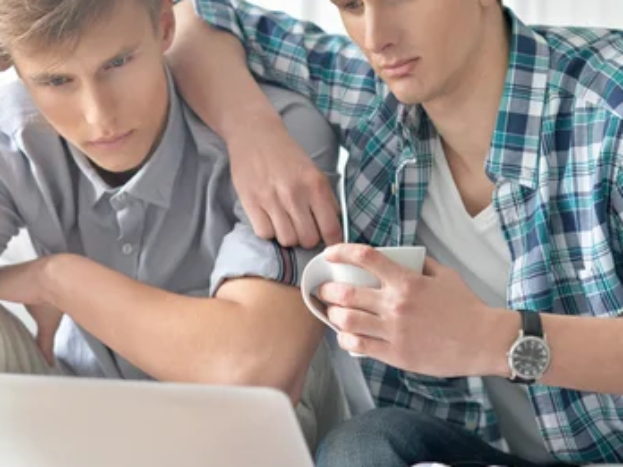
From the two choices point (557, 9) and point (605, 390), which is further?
point (557, 9)

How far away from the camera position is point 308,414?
5.98 ft

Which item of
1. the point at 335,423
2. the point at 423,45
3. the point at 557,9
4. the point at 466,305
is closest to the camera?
the point at 466,305

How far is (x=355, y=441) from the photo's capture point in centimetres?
151

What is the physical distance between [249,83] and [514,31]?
34cm

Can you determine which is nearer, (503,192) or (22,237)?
(503,192)

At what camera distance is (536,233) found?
1627 mm

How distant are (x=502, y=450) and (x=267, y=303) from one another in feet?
1.28

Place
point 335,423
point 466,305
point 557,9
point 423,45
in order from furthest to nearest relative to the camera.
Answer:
1. point 557,9
2. point 335,423
3. point 423,45
4. point 466,305

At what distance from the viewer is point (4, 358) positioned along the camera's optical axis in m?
1.71

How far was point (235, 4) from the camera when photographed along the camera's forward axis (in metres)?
1.88

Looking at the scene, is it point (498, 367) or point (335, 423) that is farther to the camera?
point (335, 423)

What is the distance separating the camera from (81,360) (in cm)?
183

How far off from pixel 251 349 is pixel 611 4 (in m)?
1.60

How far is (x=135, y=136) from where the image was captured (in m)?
1.66

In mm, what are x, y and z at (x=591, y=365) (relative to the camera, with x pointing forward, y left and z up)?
(1439, -290, -137)

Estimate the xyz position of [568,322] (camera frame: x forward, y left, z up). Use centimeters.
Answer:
(143, -26, -9)

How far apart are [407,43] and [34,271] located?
0.52 m

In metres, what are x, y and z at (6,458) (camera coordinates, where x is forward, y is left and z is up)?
(1.10, 0.24, -0.18)

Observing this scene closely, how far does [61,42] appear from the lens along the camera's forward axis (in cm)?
156

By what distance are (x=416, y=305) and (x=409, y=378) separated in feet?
1.40

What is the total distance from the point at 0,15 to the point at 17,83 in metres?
0.18

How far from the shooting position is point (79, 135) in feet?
5.34
